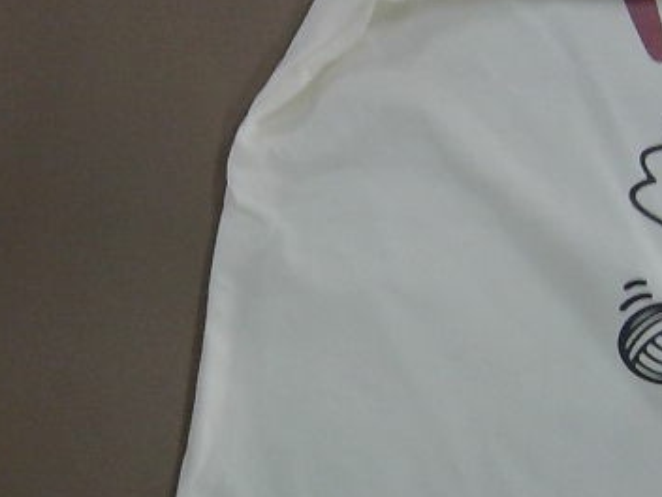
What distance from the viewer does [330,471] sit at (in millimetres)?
289

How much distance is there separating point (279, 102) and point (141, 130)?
46 mm

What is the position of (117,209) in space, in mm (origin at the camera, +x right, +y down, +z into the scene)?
(-69, -13, 291)

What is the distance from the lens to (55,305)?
28.4 cm

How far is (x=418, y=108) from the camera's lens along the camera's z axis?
30.8cm

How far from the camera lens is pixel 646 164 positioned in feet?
1.049

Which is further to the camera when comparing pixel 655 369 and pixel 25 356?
pixel 655 369

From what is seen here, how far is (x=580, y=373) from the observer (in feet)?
1.003

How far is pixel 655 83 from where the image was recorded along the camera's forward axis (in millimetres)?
326

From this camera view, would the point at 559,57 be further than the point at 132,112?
Yes

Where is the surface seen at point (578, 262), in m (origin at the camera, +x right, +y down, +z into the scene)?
(0.089, 0.005, 0.309)

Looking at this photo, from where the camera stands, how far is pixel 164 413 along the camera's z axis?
284 mm

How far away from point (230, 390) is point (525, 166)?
0.129 meters

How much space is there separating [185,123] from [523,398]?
14.9cm

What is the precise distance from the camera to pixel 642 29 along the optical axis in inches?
12.91

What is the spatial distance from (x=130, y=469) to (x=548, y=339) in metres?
0.146

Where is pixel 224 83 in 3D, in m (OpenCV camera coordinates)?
(-0.036, -0.056, 0.301)

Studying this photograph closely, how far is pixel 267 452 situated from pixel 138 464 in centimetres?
4.0

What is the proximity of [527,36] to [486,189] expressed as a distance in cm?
6.2

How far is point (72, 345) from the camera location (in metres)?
0.283

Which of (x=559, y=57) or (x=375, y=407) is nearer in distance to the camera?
(x=375, y=407)
